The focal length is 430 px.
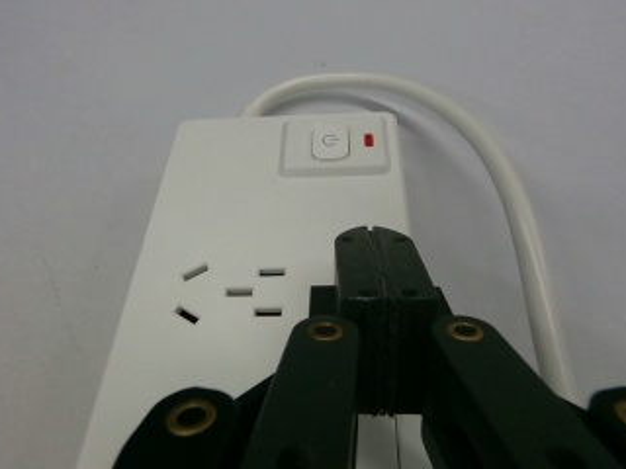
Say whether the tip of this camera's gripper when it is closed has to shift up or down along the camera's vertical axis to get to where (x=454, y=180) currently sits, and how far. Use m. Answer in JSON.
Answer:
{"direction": "up", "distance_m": 0.028}

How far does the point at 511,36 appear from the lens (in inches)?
8.73

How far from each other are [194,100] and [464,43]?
0.471 feet

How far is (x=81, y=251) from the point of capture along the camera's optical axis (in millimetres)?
167

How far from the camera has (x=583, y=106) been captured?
18.8cm

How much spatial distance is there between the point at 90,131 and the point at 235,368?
15.3 centimetres

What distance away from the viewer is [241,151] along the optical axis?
0.156 m

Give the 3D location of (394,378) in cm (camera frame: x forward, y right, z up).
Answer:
(7.5, 1.4, -2.6)

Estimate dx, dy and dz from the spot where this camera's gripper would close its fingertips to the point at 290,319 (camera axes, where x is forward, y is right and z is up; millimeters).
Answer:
(5, -20, -17)

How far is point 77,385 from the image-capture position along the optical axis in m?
0.137

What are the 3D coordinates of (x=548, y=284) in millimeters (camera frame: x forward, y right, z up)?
(141, 81, -17)

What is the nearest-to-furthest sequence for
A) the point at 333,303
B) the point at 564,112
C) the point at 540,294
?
the point at 333,303
the point at 540,294
the point at 564,112

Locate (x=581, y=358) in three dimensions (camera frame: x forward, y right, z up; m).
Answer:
(0.127, 0.084, -0.039)

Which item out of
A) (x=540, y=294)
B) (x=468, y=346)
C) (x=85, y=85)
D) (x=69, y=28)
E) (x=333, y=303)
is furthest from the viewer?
(x=69, y=28)

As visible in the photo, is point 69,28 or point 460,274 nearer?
point 460,274

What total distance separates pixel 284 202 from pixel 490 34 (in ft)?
0.547

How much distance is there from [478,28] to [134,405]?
24.0 centimetres

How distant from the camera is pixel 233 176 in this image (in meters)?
0.149

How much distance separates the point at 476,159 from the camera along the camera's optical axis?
0.177 meters

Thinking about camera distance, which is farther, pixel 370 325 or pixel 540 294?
pixel 540 294

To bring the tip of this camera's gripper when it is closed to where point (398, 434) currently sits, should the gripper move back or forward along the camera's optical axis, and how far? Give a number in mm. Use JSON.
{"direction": "back", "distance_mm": 32}

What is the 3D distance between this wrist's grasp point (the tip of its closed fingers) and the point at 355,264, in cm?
2.6

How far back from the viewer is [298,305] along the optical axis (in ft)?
0.390

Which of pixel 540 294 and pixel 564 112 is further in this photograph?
pixel 564 112

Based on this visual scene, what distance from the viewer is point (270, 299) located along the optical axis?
0.397 ft

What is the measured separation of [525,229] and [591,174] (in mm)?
43
